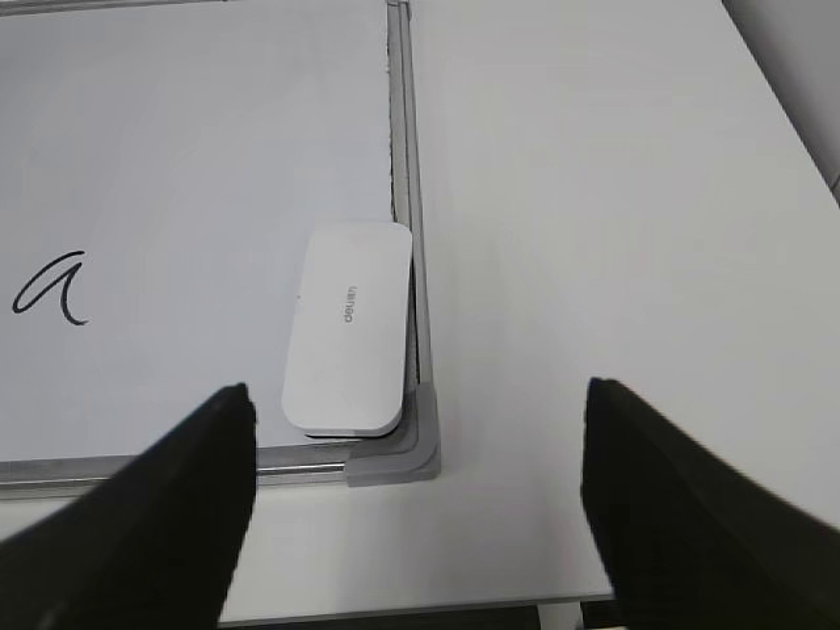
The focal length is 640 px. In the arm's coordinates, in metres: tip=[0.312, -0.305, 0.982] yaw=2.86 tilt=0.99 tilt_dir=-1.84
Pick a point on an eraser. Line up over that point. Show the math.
Eraser: at (348, 328)
Spot straight below the gripper: (418, 592)
Offset right in the image ~ -0.036 m
Offset up in the image ~ 0.124 m
Image right, in the arm's axes = (cos(yaw), sin(yaw)) = (cos(2.86), sin(2.86)) = (-0.961, 0.278)
Image up, in the arm's axes = (-sin(yaw), cos(yaw)) = (-0.278, -0.961)
Move = offset right * image right + offset up * image up = -0.036 * (-0.961, 0.278) + 0.124 * (-0.278, -0.961) = (0.000, -0.129) m
New position = tip + move = (0.312, -0.305) + (0.000, -0.129) = (0.312, -0.434) m
Distance to move = sqrt(0.000**2 + (-0.129)**2) = 0.129 m
Lined up to begin with (within 0.02 m)? 0.129 >= 0.02, so no
